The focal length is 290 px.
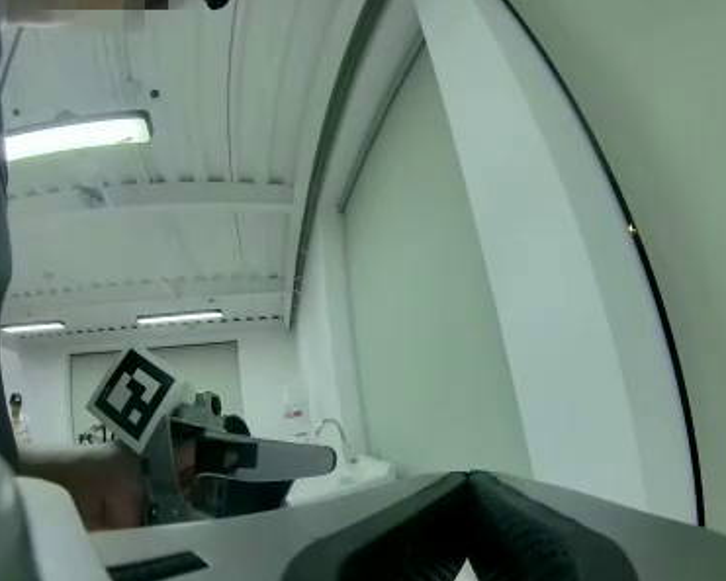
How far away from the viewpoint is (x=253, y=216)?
9.959 ft

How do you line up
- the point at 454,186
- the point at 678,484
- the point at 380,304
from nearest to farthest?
1. the point at 678,484
2. the point at 454,186
3. the point at 380,304

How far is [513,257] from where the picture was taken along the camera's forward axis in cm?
45.6

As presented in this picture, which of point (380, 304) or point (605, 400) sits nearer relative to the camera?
point (605, 400)

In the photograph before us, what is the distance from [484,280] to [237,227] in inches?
116.94

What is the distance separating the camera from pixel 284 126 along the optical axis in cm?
209.3

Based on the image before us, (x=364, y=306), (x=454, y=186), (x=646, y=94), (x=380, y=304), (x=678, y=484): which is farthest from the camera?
(x=364, y=306)

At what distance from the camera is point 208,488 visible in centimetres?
21.6

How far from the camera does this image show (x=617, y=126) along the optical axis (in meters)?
0.389

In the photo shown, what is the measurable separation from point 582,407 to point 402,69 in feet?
5.470

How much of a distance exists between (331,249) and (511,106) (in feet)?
6.337

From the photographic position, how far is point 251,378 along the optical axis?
525.7 centimetres

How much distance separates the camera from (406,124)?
4.397ft

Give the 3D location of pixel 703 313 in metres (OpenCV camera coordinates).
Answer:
(0.492, 0.017, 0.245)

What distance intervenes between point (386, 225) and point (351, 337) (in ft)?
2.943

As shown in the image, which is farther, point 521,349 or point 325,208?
point 325,208

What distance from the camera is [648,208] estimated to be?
340 mm

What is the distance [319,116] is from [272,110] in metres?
0.408

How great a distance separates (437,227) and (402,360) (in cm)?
62.6

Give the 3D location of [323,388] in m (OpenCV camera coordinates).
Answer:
(-0.342, 0.782, 2.398)

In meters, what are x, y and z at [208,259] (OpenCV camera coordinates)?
(-1.874, -0.395, 3.659)

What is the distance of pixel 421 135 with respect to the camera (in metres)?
1.180

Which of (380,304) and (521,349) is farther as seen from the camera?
(380,304)
